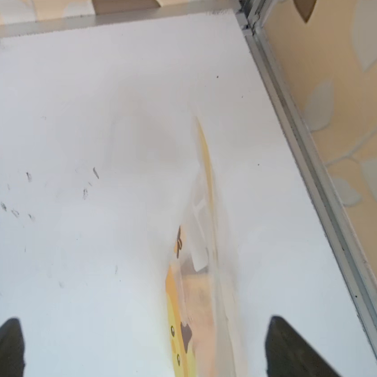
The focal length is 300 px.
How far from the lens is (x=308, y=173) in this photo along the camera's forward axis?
1.193 ft

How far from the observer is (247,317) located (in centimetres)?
30.3

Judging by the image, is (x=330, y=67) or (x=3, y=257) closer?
(x=3, y=257)

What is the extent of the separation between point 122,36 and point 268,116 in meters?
0.211

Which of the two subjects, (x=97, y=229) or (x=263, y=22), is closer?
(x=97, y=229)

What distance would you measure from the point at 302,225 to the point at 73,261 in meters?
0.240

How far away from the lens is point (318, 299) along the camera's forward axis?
325mm

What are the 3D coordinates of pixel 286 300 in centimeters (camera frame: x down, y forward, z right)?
(9.8, 31.7, 9.0)

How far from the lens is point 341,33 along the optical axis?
1.091 feet

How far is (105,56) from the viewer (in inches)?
14.45

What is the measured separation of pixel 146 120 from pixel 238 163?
0.374 ft

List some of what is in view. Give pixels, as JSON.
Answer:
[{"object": "clear resealable bag", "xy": [187, 305]}]

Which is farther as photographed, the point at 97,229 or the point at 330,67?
the point at 330,67

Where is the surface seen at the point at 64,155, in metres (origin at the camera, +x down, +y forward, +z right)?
(-0.034, 0.314, -0.137)

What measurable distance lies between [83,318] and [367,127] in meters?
0.321

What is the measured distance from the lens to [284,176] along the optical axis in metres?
0.360

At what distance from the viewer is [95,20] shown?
38.5 centimetres

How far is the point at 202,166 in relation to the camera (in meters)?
0.343
